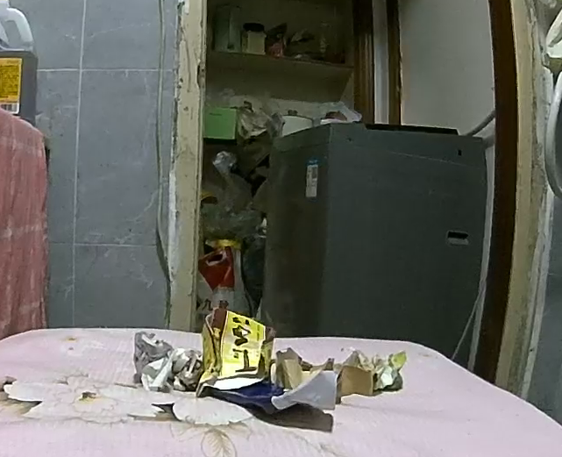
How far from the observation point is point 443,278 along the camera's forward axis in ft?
4.671

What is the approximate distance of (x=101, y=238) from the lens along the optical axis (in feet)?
2.801

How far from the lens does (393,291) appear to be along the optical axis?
1.380m

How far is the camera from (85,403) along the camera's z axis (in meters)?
0.306

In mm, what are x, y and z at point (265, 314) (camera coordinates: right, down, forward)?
(-51, 285, 1779)

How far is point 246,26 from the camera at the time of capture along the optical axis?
2200 mm

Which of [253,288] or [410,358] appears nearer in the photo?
[410,358]

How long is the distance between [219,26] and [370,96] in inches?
26.94

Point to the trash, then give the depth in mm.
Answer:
(246, 364), 381 mm

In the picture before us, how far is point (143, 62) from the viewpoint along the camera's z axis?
86.2cm

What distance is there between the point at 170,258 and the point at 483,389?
60.0cm

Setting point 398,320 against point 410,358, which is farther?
point 398,320

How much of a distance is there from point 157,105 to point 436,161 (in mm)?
822

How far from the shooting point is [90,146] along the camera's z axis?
0.844 metres

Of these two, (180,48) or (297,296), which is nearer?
(180,48)

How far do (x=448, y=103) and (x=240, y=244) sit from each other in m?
0.901

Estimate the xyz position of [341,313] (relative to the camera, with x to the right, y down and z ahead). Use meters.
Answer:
(0.155, 0.209, 1.343)

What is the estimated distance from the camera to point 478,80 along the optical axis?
1.536 m
